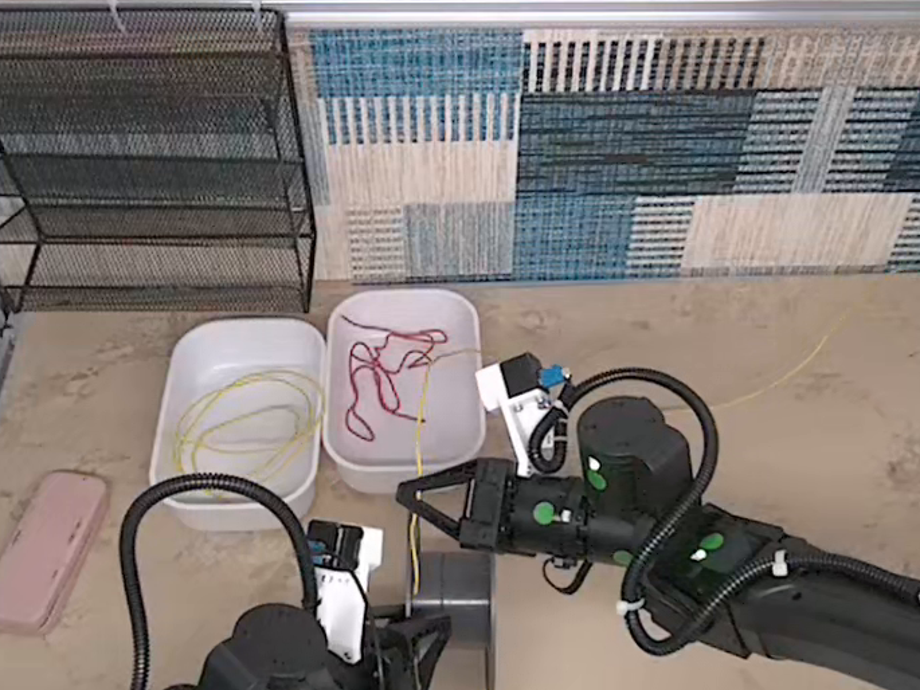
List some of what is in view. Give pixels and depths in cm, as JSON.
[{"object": "pink eraser block", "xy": [31, 584], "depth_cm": 95.4}]
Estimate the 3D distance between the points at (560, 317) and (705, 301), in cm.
17.9
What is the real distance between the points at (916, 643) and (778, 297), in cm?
77.5
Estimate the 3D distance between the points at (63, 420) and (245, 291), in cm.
25.1
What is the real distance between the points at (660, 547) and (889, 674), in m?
0.156
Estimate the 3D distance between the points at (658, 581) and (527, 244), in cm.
66.2
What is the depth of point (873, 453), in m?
1.087
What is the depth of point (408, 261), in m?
1.254
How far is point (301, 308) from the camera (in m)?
1.100
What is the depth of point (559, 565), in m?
0.719
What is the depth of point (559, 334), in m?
1.200
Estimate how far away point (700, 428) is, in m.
0.699
